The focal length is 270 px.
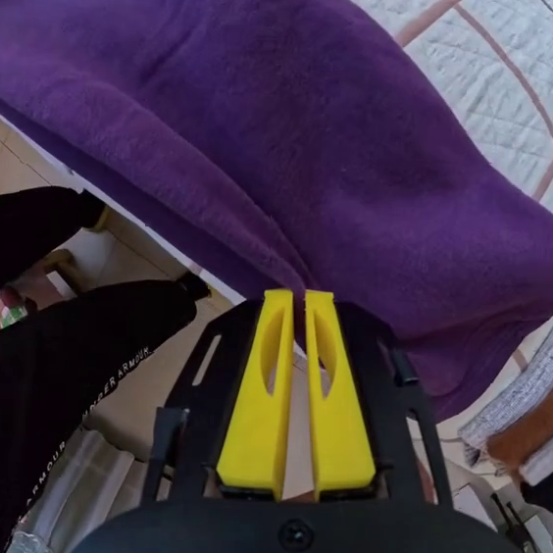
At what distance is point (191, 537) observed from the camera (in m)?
0.036

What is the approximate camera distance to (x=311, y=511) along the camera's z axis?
0.040 m

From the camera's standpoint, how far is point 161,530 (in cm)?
3.7

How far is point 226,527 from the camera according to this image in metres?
0.038

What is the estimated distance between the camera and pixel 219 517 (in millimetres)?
40

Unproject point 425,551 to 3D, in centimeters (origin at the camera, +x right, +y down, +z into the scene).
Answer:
(2.8, 5.1, 2.9)

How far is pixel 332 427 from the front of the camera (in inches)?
2.50

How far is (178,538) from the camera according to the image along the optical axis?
0.036 meters

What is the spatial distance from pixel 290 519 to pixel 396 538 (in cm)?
2.2

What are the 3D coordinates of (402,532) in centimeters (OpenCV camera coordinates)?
(2.4, 4.8, 3.4)

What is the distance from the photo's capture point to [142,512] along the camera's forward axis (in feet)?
0.134

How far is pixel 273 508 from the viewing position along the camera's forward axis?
0.041 metres

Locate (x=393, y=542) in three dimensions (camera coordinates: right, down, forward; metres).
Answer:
(0.022, 0.049, 0.032)
